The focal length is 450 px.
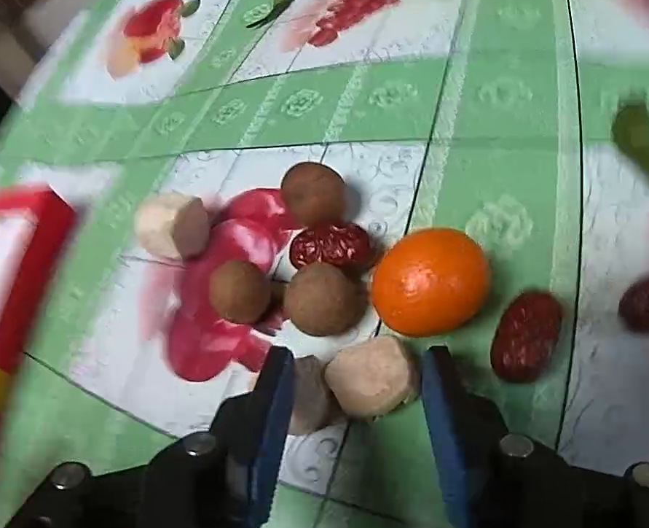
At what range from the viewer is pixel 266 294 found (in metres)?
0.152

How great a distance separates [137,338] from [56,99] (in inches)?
11.39

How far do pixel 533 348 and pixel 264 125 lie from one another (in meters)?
0.168

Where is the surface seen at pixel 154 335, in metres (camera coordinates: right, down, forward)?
(-0.071, 0.030, 0.176)

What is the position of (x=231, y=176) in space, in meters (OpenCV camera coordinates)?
(-0.044, -0.041, 0.207)

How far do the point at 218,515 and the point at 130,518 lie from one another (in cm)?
1.6

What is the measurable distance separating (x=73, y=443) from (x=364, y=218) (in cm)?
15.9

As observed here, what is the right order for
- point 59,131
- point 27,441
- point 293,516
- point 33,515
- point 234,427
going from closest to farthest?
point 33,515 → point 234,427 → point 293,516 → point 27,441 → point 59,131

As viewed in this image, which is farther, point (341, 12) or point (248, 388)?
point (341, 12)

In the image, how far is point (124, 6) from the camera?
1.142ft

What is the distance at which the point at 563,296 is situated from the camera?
120mm

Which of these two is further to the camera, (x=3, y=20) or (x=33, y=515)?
(x=3, y=20)

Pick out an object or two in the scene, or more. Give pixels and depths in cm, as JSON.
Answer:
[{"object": "pale chunk", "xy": [368, 378], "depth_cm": 11.9}, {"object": "loose leaf", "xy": [642, 137], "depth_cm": 13.0}]

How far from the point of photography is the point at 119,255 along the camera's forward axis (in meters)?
0.213

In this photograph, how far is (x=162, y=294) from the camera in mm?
186

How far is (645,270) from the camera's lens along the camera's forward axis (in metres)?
0.111

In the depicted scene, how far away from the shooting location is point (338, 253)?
0.143m

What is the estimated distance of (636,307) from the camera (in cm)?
9.8
